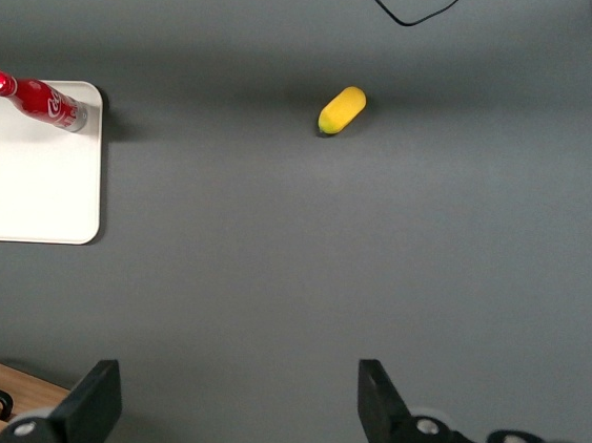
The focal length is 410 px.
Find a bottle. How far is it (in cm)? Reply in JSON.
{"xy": [37, 99], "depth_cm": 53.8}
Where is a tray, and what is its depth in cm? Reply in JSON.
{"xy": [4, 175], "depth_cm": 67.3}
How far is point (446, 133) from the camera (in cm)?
65.2
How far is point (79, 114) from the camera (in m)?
0.64
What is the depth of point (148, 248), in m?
0.67
